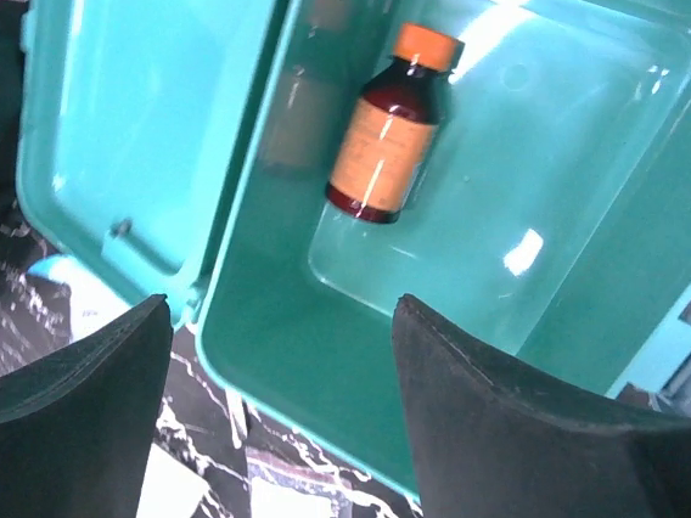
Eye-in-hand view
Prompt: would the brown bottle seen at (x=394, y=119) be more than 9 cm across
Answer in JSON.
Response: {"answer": false}

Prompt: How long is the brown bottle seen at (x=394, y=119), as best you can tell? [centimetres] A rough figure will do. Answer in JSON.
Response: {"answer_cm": 10}

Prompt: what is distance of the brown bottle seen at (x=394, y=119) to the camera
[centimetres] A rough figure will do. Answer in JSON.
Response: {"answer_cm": 26}

